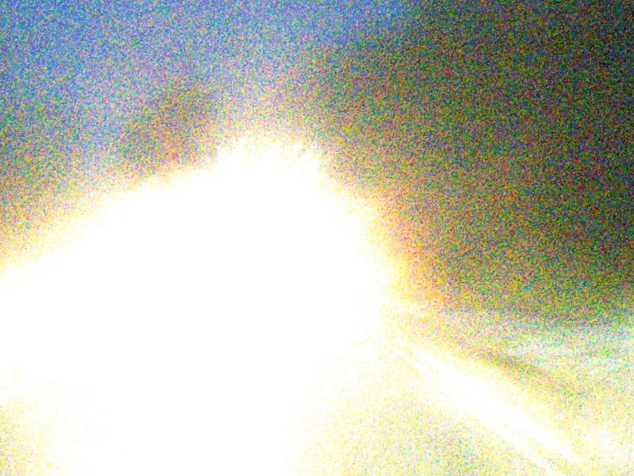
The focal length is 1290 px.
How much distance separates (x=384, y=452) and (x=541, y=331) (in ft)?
44.3

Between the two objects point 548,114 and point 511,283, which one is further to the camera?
point 511,283

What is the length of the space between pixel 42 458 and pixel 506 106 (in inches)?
1154

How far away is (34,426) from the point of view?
36.5 ft

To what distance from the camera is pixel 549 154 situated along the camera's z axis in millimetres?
36014

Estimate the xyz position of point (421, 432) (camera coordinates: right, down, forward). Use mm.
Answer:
(898, 1595, 11044)

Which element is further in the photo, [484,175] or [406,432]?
[484,175]

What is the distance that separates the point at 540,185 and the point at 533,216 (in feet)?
4.87

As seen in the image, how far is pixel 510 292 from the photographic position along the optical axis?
42.2m

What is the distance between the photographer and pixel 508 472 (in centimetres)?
893

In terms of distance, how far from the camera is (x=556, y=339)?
20.9m

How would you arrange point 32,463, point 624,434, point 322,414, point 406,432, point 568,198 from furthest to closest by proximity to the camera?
point 568,198 → point 322,414 → point 406,432 → point 624,434 → point 32,463

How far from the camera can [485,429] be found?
11.2m

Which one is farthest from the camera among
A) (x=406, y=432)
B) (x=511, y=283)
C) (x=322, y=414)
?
(x=511, y=283)

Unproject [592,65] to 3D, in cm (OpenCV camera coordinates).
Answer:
(762, -453, 3571)

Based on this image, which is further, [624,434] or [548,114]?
[548,114]

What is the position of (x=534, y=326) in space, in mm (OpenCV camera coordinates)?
(3886, 1507, 22954)

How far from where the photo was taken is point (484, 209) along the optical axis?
143ft

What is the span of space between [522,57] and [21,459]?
29.3 metres

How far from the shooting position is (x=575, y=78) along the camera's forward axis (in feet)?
116

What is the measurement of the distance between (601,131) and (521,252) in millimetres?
5352

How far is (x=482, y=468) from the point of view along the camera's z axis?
9224mm

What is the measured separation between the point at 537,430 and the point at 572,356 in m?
7.48
